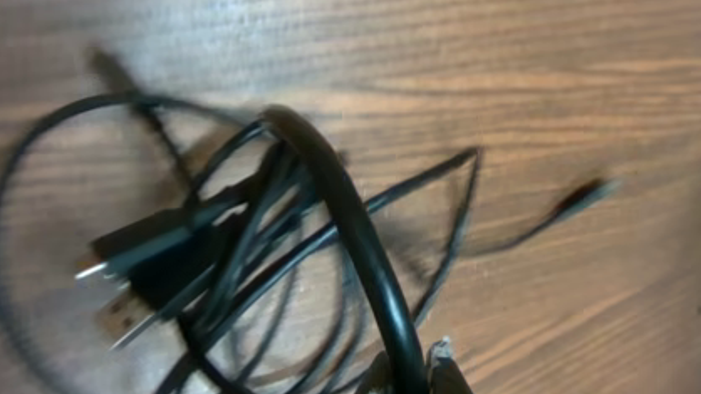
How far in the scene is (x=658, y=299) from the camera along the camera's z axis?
1.271ft

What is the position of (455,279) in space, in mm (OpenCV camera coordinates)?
(61, 47, 310)

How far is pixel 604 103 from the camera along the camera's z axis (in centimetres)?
32.3

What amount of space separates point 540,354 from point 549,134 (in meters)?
0.148

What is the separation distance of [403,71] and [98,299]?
0.555 feet

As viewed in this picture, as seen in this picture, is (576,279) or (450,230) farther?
(576,279)

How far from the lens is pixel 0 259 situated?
225 mm

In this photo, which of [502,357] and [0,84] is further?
[502,357]

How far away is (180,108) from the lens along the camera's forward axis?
236mm

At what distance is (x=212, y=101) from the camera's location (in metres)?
0.239

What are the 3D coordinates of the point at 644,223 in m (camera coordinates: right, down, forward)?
(0.209, 0.019, 0.363)

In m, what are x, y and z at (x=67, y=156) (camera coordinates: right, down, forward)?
(-0.107, -0.016, 0.225)

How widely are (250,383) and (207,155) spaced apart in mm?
115

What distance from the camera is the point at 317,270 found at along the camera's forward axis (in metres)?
0.276

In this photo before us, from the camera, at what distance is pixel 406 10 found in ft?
0.861

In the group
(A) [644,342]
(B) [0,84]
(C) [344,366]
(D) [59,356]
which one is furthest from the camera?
(A) [644,342]

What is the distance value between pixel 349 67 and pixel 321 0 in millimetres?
32

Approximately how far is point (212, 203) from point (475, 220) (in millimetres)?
147

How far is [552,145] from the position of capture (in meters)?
0.316

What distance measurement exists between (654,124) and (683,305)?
0.523 ft

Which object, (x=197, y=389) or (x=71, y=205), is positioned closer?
(x=71, y=205)

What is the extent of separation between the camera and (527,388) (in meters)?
0.353

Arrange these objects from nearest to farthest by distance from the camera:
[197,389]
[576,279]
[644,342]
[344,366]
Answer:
[197,389], [344,366], [576,279], [644,342]
